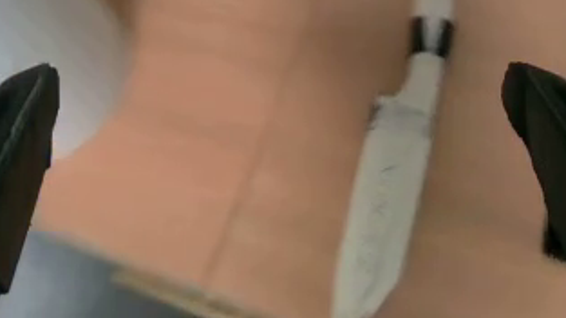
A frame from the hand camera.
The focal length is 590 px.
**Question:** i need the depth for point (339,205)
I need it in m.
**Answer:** 0.425 m

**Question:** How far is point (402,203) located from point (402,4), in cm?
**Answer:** 17.4 cm

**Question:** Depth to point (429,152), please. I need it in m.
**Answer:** 0.432 m

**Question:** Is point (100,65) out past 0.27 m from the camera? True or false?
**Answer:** true

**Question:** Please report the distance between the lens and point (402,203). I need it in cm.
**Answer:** 40.7 cm

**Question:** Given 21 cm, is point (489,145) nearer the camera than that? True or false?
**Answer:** false

